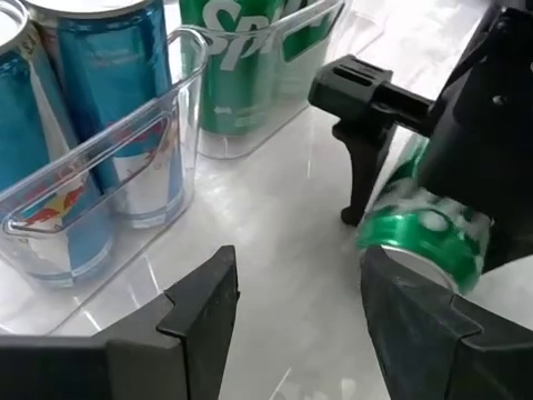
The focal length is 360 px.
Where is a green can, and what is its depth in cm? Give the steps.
Pixel: (430, 232)
Edge pixels: (383, 188), (488, 237)
Span in the image = sqrt((488 - 383)**2 + (237 - 188)**2) = 116 px
Actual span ~ 5.6 cm
Depth = focal length * actual span / span in the image = 360 * 5.6 / 116 = 17.4 cm
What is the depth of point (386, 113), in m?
0.19
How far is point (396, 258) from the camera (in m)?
0.17
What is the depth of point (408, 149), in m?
0.22
